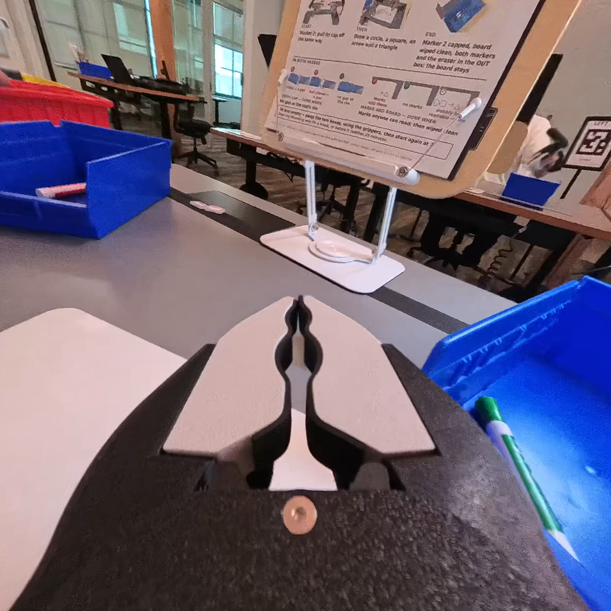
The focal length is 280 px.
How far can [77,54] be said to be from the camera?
3.02 metres

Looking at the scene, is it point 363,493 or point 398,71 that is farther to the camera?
point 398,71

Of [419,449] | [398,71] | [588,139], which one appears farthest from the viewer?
[588,139]

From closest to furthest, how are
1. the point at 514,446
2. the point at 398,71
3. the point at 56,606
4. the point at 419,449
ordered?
the point at 56,606 → the point at 419,449 → the point at 514,446 → the point at 398,71

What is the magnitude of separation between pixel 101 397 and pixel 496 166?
1812 millimetres

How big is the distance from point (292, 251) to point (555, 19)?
36.3 centimetres

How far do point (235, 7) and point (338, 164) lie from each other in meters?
6.82

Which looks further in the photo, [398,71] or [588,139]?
[588,139]

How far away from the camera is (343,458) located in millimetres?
68

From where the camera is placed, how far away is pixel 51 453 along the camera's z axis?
0.17 meters

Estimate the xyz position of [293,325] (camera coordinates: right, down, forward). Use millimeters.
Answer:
(-5, 9, 119)

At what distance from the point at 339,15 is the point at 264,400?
491mm

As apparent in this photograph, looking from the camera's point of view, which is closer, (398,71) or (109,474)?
(109,474)

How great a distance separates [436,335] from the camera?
0.35m

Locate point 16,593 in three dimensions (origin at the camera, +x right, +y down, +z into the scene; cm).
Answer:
(-13.3, 13.3, 12.1)

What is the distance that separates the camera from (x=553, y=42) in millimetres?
275

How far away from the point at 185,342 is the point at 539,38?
0.44 meters

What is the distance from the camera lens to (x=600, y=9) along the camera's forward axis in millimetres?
4060

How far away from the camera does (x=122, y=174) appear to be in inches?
16.82

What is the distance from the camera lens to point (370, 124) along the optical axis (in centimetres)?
36.2

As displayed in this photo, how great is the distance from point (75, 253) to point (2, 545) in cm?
33.3

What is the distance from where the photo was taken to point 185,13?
16.126 ft

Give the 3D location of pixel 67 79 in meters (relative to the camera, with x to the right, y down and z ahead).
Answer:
(-3.585, -3.376, 4.348)
